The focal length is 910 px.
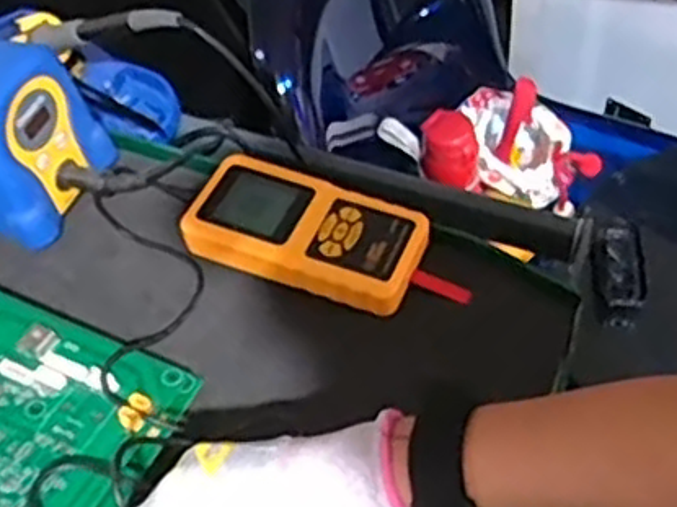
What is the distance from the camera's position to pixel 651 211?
1288 mm

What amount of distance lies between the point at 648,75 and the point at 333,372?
894 mm

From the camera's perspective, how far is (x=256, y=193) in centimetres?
59.5

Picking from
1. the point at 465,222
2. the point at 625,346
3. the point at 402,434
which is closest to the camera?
the point at 402,434

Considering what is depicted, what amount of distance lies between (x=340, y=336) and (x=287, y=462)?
15.6cm

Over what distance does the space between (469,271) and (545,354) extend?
0.074 meters

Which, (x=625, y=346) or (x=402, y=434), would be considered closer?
(x=402, y=434)

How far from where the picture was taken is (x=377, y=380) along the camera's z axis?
0.543 m

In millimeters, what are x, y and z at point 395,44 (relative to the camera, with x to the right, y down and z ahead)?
(74, -268, 1154)

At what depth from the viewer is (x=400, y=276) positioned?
1.821 ft

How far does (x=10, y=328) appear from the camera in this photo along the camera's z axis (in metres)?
0.558

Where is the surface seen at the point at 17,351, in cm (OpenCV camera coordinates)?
(-17.4, 5.2, 54.6)

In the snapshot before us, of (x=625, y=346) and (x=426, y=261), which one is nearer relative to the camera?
(x=426, y=261)

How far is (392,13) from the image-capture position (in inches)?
43.80

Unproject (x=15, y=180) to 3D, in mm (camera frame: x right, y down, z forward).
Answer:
(-186, -45, 574)

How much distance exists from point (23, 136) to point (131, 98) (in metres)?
0.164

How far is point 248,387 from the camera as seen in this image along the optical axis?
0.547 m

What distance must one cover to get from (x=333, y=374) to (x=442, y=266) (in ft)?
0.329

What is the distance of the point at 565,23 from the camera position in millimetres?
1263

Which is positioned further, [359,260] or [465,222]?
[465,222]

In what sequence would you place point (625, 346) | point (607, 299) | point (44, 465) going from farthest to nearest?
point (625, 346)
point (607, 299)
point (44, 465)

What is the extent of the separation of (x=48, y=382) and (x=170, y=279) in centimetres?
9.6

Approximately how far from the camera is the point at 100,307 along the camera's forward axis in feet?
1.951
